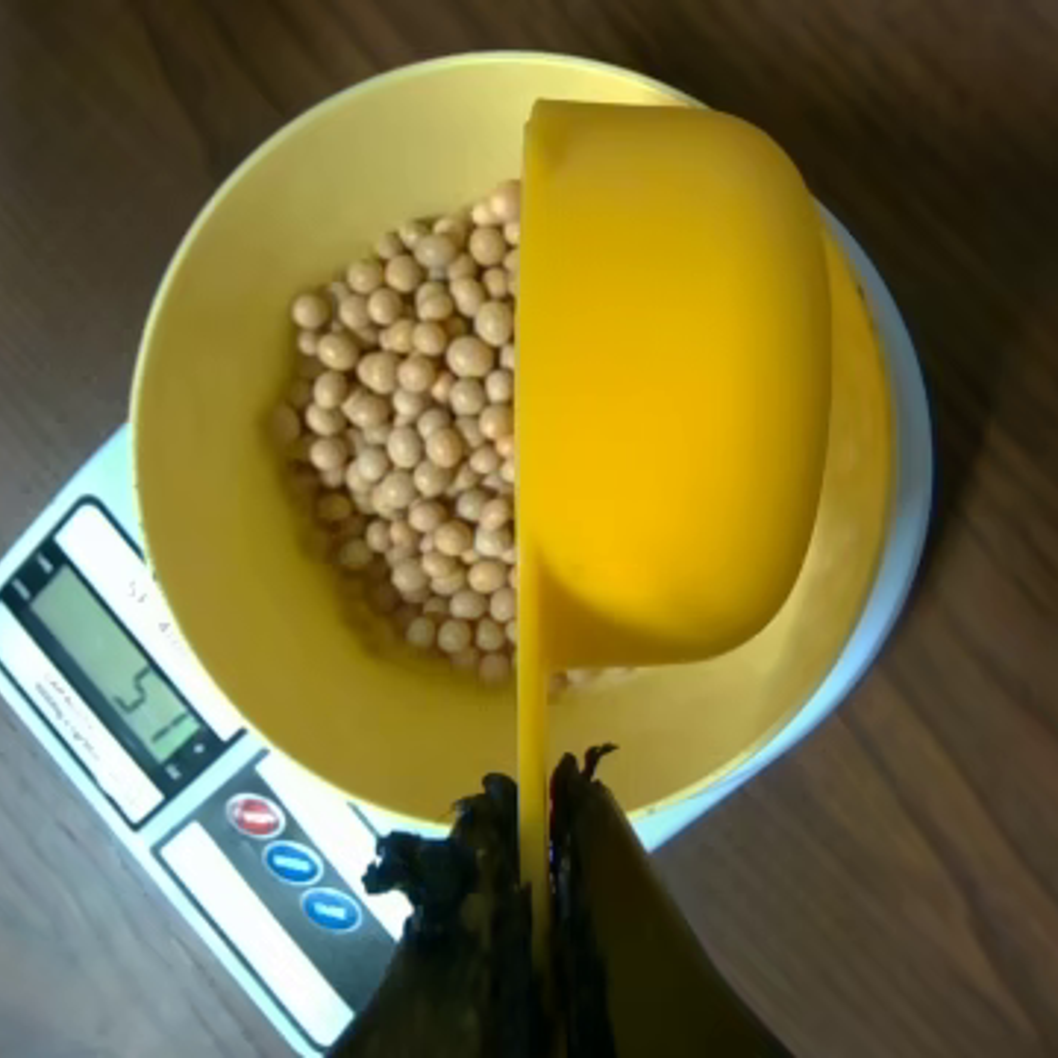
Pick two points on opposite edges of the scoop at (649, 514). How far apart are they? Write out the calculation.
Real size ≈ 2.9 cm
Edges: (519, 510), (813, 521)
Size in the image = √((813 - 519)² + (521 - 510)²) = 294 px
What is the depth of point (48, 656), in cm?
23.6
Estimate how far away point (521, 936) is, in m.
0.071
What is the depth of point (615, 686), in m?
0.181
